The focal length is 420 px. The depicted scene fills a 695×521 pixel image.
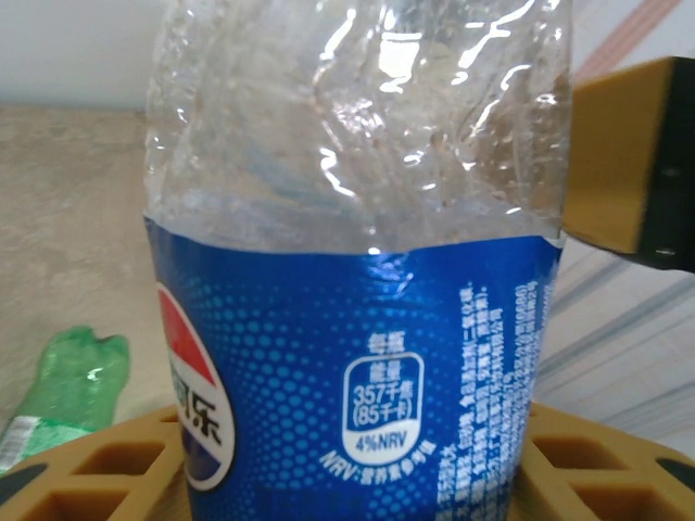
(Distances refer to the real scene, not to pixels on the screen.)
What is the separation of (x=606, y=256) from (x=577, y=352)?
0.520 ft

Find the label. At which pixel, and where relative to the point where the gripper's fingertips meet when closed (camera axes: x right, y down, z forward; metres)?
[358, 369], offset (0.001, -0.022, -0.046)

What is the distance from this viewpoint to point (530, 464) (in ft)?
0.20

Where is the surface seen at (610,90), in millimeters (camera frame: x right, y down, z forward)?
(80, -50, 125)

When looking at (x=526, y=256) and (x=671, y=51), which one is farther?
(x=671, y=51)

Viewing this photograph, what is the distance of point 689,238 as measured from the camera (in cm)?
13.3

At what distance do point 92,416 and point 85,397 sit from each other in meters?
0.01

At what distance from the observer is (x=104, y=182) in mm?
484

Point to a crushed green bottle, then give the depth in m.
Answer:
(64, 380), 0.287 m

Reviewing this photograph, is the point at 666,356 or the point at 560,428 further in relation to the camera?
the point at 666,356

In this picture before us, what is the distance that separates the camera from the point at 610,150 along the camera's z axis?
0.423 feet

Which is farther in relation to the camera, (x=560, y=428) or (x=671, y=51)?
(x=671, y=51)

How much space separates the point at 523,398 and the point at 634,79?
116 millimetres

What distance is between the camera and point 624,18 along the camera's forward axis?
54.6 cm

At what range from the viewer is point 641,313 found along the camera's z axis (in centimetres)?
59.4

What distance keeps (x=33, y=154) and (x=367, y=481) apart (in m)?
0.55

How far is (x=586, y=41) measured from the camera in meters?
0.58

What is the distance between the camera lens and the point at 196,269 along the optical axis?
0.05m

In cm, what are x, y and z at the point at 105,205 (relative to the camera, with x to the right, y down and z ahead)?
(-26.3, -5.8, 46.6)
